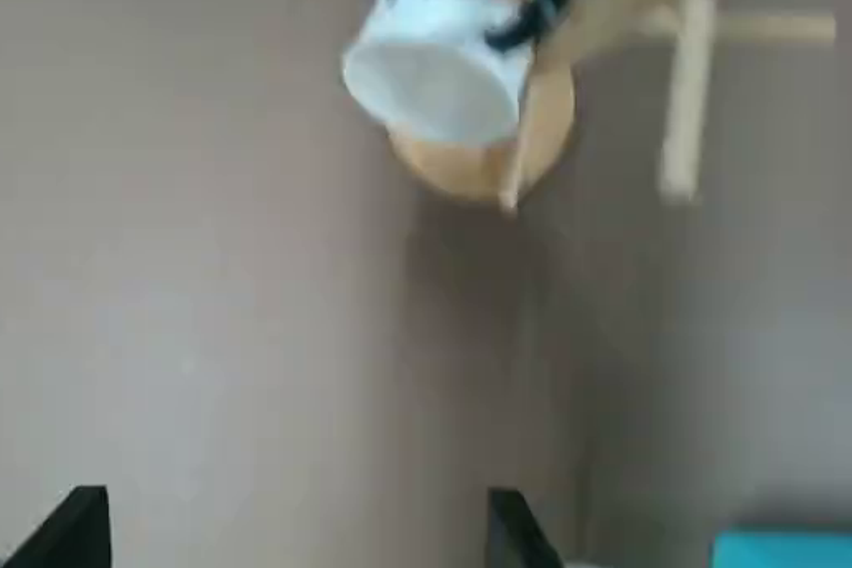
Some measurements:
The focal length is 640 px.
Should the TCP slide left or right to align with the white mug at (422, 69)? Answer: Right
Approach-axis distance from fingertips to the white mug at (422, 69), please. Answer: 16.1 cm
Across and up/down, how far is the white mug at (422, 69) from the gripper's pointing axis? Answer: 4.6 cm to the right; 13.4 cm up
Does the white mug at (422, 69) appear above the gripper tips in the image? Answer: Yes
